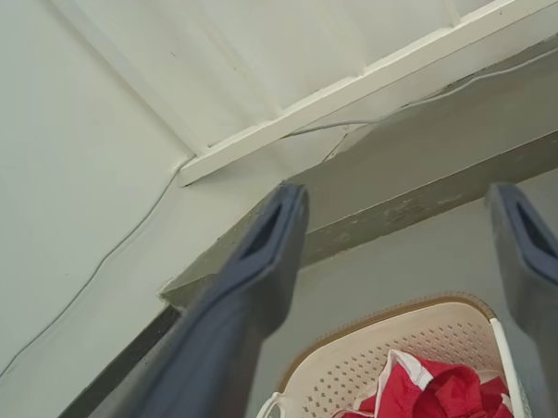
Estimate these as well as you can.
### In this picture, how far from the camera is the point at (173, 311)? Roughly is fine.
113cm

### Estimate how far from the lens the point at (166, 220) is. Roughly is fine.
107cm

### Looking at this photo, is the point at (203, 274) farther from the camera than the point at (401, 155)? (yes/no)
Yes

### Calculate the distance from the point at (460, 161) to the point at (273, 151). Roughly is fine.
51cm

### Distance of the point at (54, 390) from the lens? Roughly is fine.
107cm

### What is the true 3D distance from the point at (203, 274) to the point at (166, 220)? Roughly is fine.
14cm

